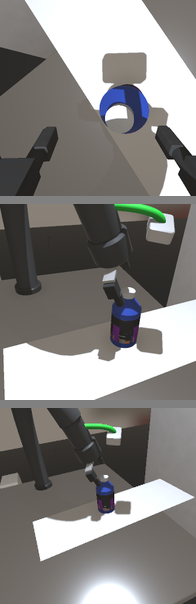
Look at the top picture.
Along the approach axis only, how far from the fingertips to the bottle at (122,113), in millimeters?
9 mm
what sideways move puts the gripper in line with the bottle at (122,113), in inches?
right by 0.6 in
